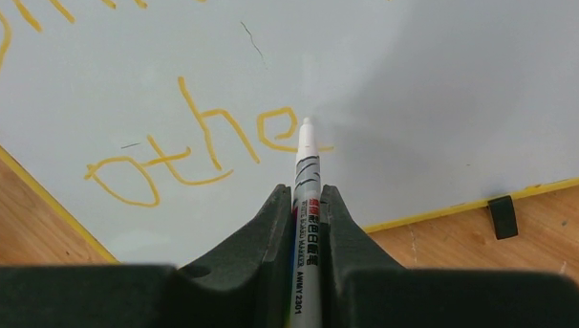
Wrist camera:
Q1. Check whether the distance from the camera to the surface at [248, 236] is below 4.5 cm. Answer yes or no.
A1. No

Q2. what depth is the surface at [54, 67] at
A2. Approx. 19.6 cm

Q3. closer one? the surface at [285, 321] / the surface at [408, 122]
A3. The surface at [285, 321]

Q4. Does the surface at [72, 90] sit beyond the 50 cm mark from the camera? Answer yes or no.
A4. No

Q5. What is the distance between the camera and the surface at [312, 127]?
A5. Approx. 19.1 cm

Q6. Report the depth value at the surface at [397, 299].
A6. Approx. 3.4 cm

